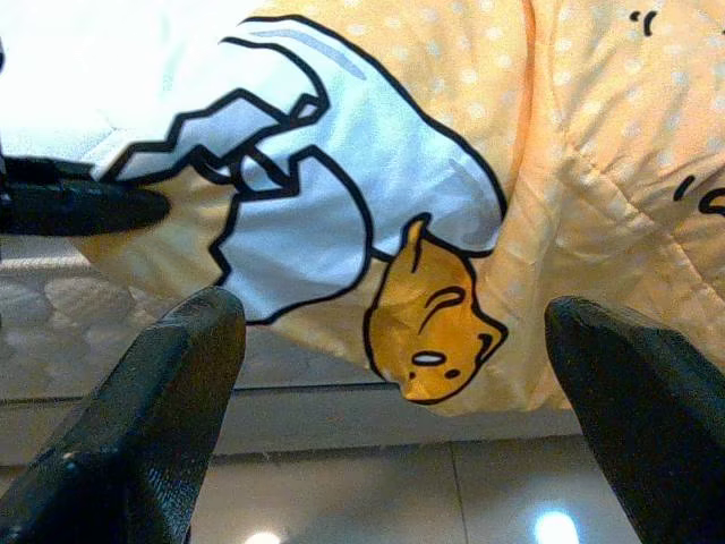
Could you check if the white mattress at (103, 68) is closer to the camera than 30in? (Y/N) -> Y
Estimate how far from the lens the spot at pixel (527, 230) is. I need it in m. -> approx. 0.309m
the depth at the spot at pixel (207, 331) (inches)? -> approx. 3.2in
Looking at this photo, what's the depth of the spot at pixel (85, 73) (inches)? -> approx. 12.9in
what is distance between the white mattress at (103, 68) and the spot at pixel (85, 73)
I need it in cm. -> approx. 1.3cm
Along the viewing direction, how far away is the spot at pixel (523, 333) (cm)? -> approx. 33.8cm
